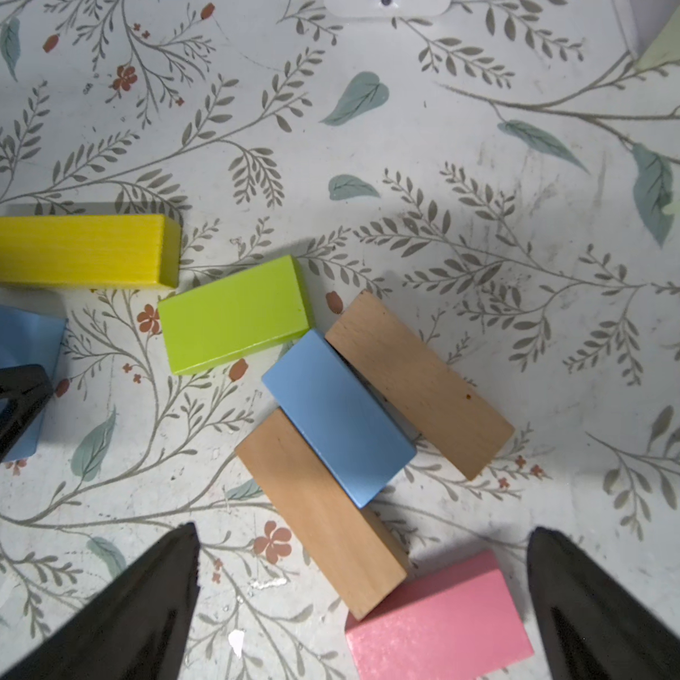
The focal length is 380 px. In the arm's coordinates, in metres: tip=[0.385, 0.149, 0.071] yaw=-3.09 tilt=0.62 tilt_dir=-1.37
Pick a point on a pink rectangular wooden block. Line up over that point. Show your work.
Pink rectangular wooden block: pixel (437, 619)
Going straight down, the gripper lands at: (386, 490)
Offset right in the picture ≈ 0.020 m
Offset up in the picture ≈ -0.038 m
Picture right, in the arm's axes = (cos(yaw), sin(yaw)) = (cos(-3.09), sin(-3.09)) = (-0.999, -0.052)
Picture up, in the arm's axes = (-sin(yaw), cos(yaw)) = (0.052, -0.999)
Move = offset right · picture right + offset up · picture up = 0.020 · (-0.999, -0.052) + (-0.038) · (0.052, -0.999) = (-0.022, 0.037) m
New position = tip + move = (0.385, 0.149) + (-0.022, 0.037) = (0.363, 0.186) m
Length of the move = √((-0.022)² + 0.037²) = 0.043 m
Lined up before moving (within 0.02 m)? 0.043 ≥ 0.02, so no
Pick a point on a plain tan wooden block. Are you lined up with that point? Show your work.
Plain tan wooden block: pixel (321, 512)
Going straight down, the gripper lands at: (386, 490)
Offset right in the picture ≈ -0.023 m
Offset up in the picture ≈ -0.006 m
Picture right, in the arm's axes = (cos(yaw), sin(yaw)) = (cos(-3.09), sin(-3.09)) = (-0.999, -0.052)
Picture up, in the arm's axes = (-sin(yaw), cos(yaw)) = (0.052, -0.999)
Move = offset right · picture right + offset up · picture up = -0.023 · (-0.999, -0.052) + (-0.006) · (0.052, -0.999) = (0.023, 0.007) m
New position = tip + move = (0.385, 0.149) + (0.023, 0.007) = (0.408, 0.156) m
Length of the move = √(0.023² + 0.007²) = 0.024 m
Lined up (within 0.02 m)? 0.024 ≥ 0.02, so no
